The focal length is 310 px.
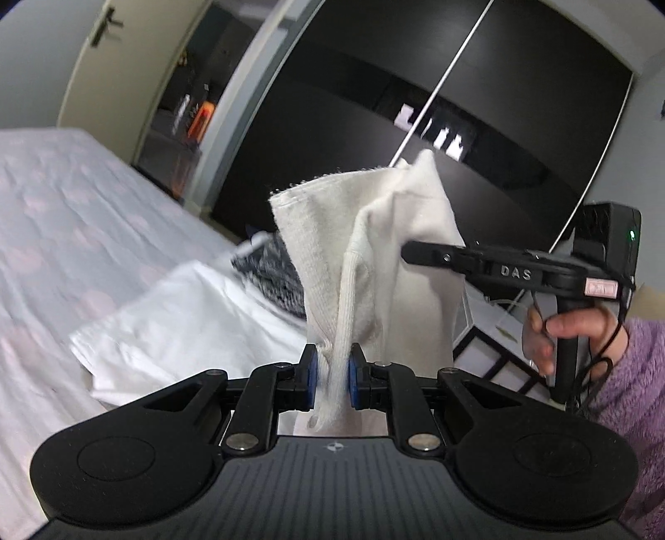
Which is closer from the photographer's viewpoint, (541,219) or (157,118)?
(541,219)

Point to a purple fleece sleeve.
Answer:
(640,382)

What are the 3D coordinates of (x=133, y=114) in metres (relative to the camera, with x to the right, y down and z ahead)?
(-1.383, -1.117, 1.581)

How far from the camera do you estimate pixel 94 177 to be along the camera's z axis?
24.26 inches

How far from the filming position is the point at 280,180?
1639 mm

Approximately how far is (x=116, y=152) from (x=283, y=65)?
129.1 cm

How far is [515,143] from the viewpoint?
1.184 meters

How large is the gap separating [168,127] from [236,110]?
263.9 centimetres

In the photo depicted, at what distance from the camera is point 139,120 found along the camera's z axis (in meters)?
1.669

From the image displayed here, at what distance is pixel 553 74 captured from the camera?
98.4cm

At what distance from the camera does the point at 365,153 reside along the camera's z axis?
1.453 meters

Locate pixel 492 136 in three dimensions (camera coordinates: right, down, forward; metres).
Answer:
(0.748, -0.665, 1.222)

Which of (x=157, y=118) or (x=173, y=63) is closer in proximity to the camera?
(x=173, y=63)

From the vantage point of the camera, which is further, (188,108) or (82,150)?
(188,108)

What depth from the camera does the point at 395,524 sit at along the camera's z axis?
0.038 m

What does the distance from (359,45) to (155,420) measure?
1.768 metres

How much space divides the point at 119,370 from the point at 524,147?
5.305 ft

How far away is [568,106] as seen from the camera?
101.0 centimetres
